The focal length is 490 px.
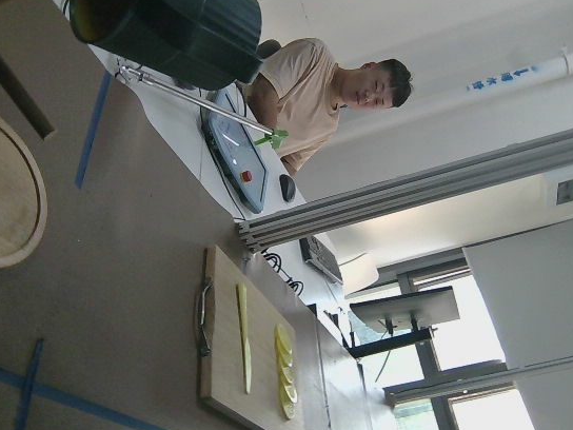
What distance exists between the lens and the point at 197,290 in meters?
0.706

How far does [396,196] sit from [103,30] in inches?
24.84

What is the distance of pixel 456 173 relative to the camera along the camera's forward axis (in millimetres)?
816

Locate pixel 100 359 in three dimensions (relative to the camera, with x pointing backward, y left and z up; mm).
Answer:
(-481, 180, -140)

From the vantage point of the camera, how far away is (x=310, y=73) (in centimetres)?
210.5

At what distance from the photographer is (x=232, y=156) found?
1.214 meters

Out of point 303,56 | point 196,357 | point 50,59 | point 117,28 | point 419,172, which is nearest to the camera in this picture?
point 117,28

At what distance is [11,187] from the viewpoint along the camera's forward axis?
42.5 centimetres

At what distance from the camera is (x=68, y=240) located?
1.596 ft

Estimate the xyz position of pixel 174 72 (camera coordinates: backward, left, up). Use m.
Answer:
(-0.324, 0.074, 0.094)

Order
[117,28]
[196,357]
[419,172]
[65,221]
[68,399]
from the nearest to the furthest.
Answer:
1. [117,28]
2. [68,399]
3. [65,221]
4. [196,357]
5. [419,172]

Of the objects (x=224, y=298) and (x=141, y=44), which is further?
(x=224, y=298)

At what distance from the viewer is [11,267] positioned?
1.355 ft

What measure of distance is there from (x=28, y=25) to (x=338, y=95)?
5.845ft

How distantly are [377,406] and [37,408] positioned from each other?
1396 mm

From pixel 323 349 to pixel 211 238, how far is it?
0.559 m

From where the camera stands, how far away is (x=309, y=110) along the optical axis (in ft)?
7.163

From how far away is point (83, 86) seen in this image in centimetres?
58.3

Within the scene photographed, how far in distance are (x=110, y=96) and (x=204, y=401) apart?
16.04 inches

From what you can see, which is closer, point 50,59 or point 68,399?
point 68,399

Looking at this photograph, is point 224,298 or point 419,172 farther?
point 419,172

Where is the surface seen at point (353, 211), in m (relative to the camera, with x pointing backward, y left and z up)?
(-0.857, -0.117, 0.006)

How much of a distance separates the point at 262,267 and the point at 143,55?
0.705m
